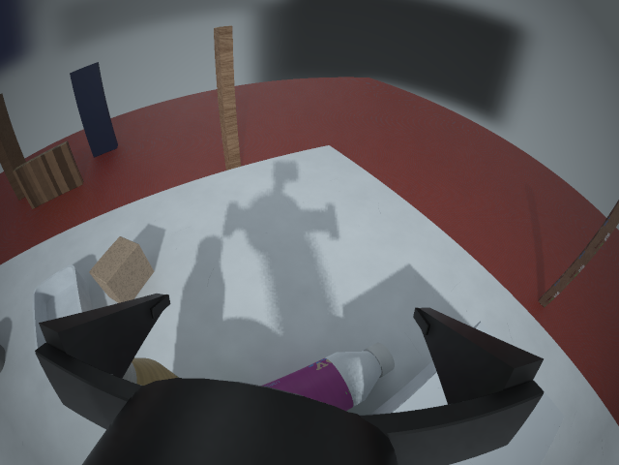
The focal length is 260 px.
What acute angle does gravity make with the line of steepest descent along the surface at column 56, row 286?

0 deg

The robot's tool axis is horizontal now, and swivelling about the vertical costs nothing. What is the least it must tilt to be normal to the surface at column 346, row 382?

77 deg

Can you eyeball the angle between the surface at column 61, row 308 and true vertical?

90 deg

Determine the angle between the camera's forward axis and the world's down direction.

46 deg

